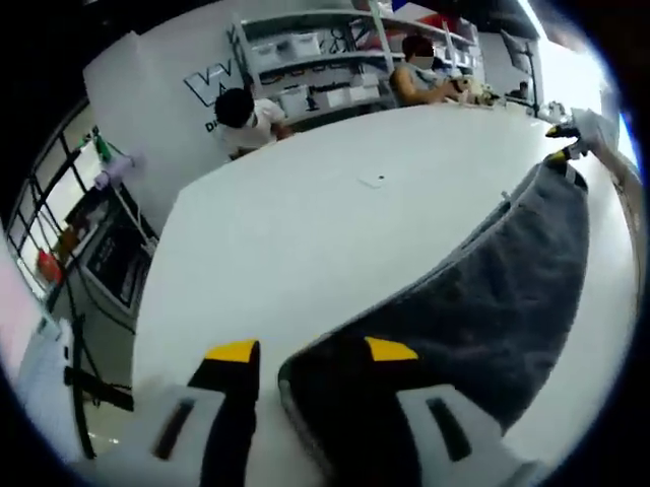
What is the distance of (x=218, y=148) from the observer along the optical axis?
204.3 centimetres

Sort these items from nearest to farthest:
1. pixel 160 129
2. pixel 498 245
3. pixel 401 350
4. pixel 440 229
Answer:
pixel 401 350 < pixel 498 245 < pixel 440 229 < pixel 160 129

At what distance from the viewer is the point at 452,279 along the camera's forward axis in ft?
0.458

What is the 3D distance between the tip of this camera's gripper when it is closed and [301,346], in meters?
0.050

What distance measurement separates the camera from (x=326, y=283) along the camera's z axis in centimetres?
19.6

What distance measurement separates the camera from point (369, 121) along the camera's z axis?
500 millimetres

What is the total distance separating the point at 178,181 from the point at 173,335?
2.317m

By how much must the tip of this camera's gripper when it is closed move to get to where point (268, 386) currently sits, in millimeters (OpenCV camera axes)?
(-37, 65, 16)

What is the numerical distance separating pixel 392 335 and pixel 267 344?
106 millimetres

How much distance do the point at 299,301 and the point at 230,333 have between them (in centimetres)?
7.8

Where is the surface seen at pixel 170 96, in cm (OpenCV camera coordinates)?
(-153.4, -151.8, 141.4)

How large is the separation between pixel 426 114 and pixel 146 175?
245.7 centimetres

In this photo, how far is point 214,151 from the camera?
2.036 metres

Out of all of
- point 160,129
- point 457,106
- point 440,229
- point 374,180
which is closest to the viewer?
point 440,229

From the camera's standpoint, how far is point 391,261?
0.630 ft

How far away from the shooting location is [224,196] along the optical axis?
40.4cm

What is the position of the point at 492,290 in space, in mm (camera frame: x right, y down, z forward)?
(135, 37, 120)

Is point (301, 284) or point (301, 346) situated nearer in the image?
point (301, 346)

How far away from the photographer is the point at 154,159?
1.641 metres

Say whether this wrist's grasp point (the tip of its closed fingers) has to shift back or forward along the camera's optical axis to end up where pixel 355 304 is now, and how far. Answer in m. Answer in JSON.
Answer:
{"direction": "forward", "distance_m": 0.048}

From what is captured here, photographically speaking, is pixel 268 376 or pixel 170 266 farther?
pixel 170 266

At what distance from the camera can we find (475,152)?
11.04 inches

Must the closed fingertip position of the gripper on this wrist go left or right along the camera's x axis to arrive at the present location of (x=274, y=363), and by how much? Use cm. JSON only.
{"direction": "left", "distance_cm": 3.3}

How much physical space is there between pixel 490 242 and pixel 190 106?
8.366ft

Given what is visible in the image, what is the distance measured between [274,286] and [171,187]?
2.381 metres

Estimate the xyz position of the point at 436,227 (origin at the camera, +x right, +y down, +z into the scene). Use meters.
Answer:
(0.126, -0.016, 0.202)
